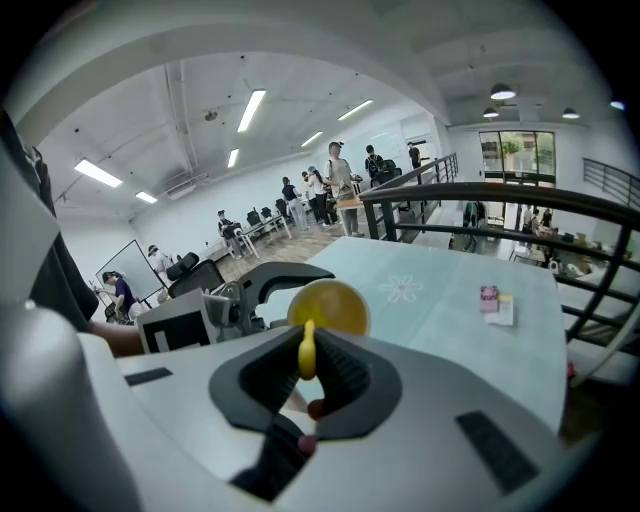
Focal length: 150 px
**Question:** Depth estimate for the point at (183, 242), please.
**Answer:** 427.2 cm.

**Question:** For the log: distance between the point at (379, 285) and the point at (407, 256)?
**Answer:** 21.9 cm.

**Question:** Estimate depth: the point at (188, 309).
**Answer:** 10.7 cm.

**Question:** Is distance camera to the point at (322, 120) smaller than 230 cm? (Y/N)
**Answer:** N.

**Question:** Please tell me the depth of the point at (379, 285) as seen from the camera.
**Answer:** 56.6 cm.

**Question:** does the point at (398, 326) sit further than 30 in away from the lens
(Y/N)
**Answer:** N.

